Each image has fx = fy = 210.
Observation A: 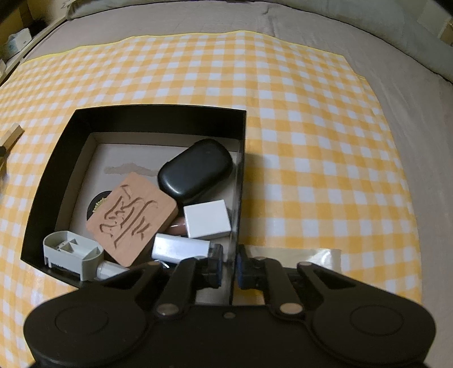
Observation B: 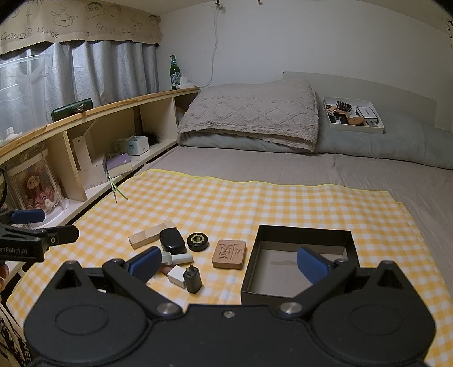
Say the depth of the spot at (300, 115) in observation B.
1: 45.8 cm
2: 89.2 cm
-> 2
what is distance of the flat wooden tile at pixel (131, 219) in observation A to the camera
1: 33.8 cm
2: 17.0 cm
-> 2
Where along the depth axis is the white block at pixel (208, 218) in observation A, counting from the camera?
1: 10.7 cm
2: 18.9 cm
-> 2
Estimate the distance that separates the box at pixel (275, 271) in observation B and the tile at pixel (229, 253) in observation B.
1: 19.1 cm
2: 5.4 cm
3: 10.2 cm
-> 3
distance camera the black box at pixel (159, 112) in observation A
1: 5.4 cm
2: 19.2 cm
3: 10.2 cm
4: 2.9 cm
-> 2
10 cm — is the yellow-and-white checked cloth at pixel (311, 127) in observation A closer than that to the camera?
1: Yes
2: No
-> 2
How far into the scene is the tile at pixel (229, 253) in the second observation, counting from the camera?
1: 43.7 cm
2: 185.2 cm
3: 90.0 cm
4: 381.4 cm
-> 1
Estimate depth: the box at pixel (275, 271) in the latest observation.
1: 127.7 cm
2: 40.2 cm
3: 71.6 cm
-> 2
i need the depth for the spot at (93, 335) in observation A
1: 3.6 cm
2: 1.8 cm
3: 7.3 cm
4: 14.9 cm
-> 1
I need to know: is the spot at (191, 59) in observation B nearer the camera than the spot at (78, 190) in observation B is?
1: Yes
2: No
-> 2
